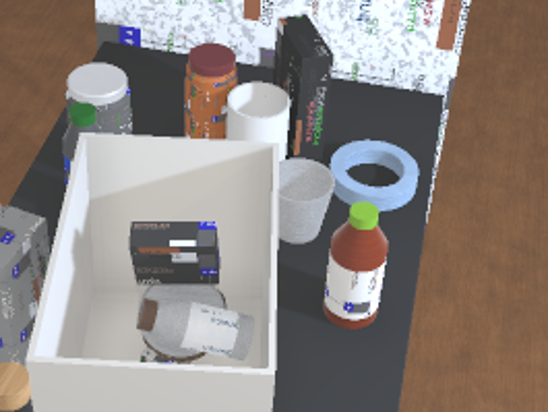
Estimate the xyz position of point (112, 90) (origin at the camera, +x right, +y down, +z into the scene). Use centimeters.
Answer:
(-19.2, -13.8, 133.7)

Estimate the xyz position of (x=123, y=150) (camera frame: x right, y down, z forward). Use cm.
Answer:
(-15.2, -5.6, 113.3)

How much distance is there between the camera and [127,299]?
49.45 inches

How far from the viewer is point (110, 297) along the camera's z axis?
49.48 inches

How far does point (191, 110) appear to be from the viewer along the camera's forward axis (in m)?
1.420

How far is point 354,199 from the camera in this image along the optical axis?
1.394 metres

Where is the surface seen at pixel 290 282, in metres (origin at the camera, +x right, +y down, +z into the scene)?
(0.019, 0.087, 1.295)

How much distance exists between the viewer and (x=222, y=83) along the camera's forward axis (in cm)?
138.5

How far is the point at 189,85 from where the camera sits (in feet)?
4.591

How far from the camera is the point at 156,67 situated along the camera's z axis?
1.603 metres

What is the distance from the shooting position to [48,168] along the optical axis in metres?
1.421

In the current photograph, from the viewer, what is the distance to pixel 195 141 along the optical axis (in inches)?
44.29
